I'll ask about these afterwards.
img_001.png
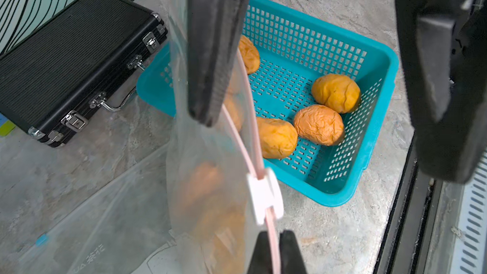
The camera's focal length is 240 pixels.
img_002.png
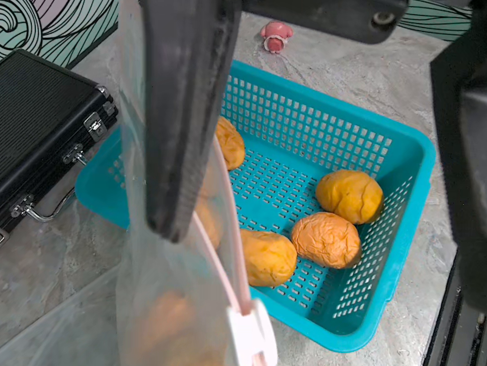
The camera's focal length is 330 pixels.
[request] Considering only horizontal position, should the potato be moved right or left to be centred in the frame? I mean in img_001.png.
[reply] Left
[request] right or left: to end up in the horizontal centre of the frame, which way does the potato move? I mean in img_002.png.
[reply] Left
